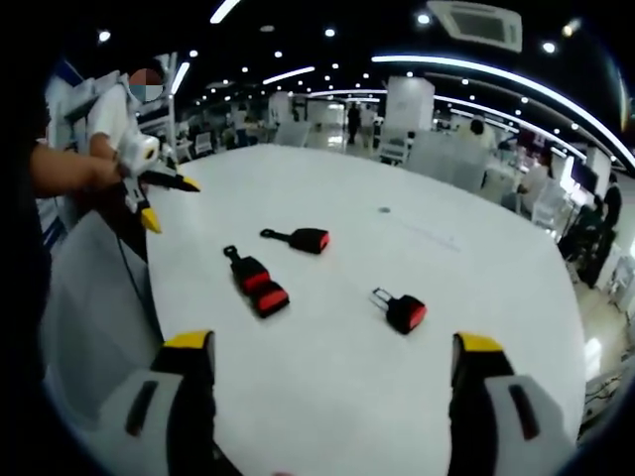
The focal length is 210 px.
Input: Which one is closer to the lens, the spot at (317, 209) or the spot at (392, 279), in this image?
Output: The spot at (392, 279)
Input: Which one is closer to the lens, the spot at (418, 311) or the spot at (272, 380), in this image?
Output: The spot at (272, 380)
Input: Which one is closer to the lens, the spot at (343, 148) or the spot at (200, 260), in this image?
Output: The spot at (200, 260)
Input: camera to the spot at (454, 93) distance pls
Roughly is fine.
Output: Roughly 3944 millimeters
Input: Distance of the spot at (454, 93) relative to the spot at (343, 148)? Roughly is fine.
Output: Roughly 3823 millimeters
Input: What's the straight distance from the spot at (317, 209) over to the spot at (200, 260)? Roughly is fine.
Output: Roughly 329 millimeters
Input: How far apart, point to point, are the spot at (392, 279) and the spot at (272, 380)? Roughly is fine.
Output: Roughly 254 millimeters
